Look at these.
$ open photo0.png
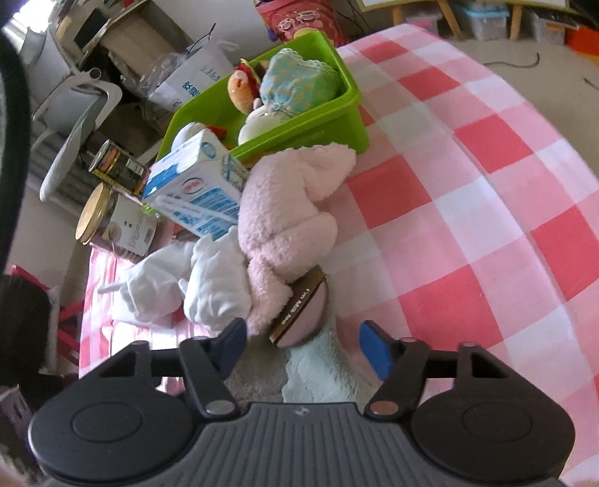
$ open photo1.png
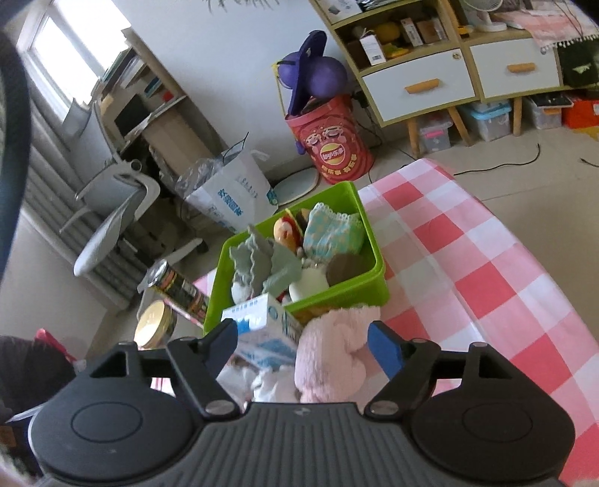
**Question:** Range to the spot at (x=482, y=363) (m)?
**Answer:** Depth: 0.072 meters.

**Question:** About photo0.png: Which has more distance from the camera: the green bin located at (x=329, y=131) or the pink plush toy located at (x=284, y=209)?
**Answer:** I think the green bin.

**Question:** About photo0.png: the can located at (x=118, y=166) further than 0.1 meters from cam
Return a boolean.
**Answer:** True

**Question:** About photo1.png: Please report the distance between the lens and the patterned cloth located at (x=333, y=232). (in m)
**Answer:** 0.367 meters or so.

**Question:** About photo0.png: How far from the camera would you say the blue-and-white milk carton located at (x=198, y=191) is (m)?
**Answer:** That's 0.193 meters.

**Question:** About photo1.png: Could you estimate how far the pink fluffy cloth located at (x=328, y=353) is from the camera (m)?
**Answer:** Roughly 0.248 meters from the viewpoint.

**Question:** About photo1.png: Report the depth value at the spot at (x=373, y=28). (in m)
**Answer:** Roughly 0.693 meters from the viewpoint.

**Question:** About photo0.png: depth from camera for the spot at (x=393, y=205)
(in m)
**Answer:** It's 0.205 meters away.

